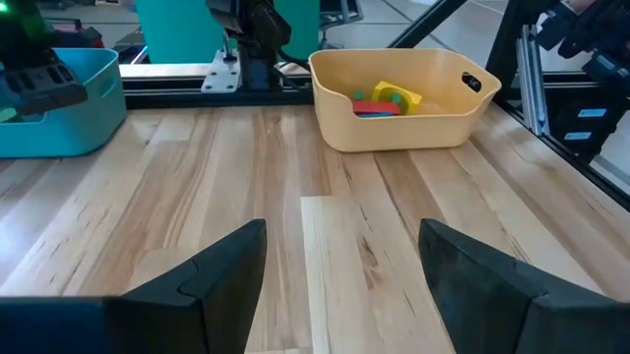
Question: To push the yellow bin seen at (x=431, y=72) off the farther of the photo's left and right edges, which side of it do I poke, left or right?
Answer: right

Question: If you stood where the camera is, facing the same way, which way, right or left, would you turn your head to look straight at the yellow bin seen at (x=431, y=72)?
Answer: right

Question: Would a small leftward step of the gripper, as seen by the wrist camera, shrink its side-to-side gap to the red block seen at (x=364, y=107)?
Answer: no

